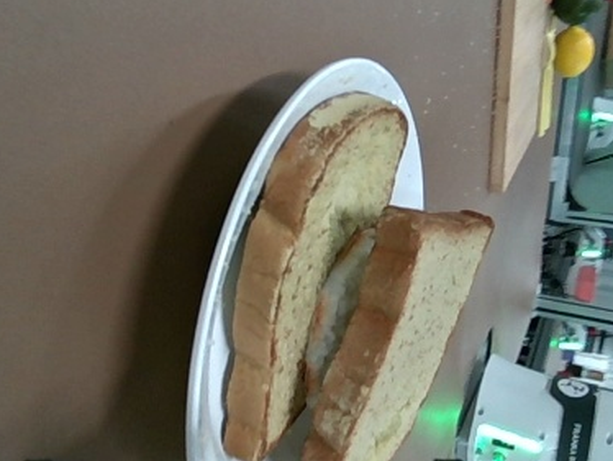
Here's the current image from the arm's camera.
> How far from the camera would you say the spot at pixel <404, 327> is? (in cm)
Roughly 25 centimeters.
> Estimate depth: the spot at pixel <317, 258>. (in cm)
Roughly 24 centimeters.
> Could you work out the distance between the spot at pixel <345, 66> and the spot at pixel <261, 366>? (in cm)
Roughly 11 centimeters.
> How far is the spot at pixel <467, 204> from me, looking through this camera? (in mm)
Roughly 647 millimeters.
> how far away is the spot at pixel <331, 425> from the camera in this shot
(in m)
Roughly 0.25 meters.
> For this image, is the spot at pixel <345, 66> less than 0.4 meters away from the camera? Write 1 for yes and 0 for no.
1
